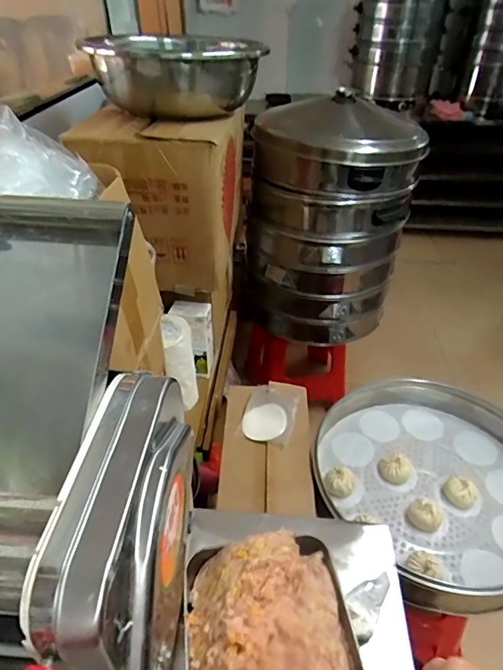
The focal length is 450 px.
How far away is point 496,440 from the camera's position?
3.681 feet

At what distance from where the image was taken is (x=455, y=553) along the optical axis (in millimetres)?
890

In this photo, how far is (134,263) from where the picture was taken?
68.2 centimetres

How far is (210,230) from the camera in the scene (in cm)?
97.2

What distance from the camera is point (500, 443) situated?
1.118m

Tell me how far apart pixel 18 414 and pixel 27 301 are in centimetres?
24.0

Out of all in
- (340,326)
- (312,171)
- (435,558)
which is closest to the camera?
(435,558)

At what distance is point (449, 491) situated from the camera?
97.0 centimetres

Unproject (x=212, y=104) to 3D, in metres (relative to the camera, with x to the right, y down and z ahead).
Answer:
(-0.087, -0.514, 1.009)

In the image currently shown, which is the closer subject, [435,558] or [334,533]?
[334,533]

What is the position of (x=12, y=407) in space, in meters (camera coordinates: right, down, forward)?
(-0.495, 0.150, 0.936)

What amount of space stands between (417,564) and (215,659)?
1.581 feet

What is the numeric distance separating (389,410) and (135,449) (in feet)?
3.082

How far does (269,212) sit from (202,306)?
1.600 feet

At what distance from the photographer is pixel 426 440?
3.672ft

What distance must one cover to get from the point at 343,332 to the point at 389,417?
400mm

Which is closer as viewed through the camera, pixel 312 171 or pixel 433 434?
pixel 433 434

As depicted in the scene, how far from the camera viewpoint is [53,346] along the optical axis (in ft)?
3.357

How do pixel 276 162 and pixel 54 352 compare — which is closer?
pixel 54 352

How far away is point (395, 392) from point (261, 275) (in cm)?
57.6

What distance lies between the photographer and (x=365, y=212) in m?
1.346

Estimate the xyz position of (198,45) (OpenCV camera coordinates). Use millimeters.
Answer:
(-131, -710, 1111)

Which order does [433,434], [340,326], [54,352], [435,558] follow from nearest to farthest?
[435,558]
[54,352]
[433,434]
[340,326]
